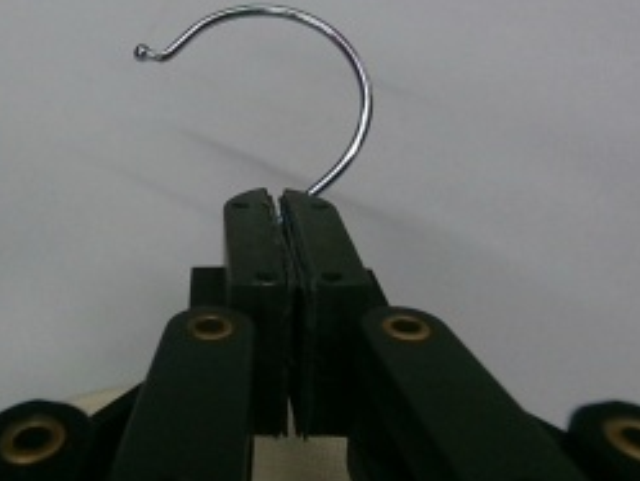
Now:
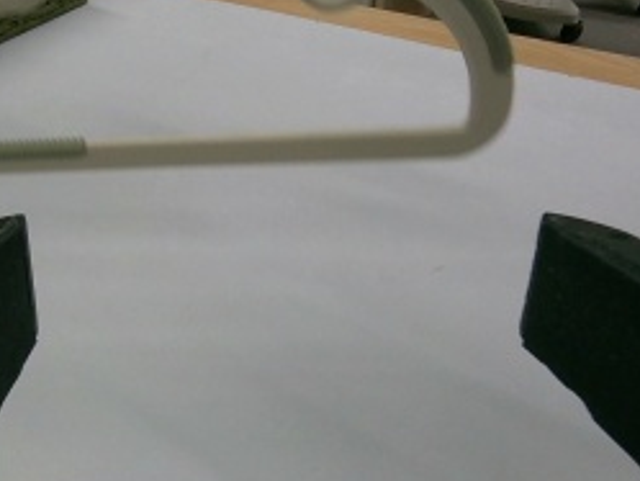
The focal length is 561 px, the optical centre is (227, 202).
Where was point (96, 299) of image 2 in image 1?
out of view
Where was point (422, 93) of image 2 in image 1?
out of view
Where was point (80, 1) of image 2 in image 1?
out of view
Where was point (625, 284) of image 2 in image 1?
on the gripper
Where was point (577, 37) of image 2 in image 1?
out of view
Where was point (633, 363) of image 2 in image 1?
on the gripper
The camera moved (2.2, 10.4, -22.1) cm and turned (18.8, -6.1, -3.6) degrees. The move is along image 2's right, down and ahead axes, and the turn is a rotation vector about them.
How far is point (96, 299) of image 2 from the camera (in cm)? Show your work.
Same point in image 1: out of view, so can't triangulate
Depth by eye ~ 26.1 cm
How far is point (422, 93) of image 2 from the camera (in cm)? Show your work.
Same point in image 1: out of view, so can't triangulate
Depth by eye ~ 38.0 cm
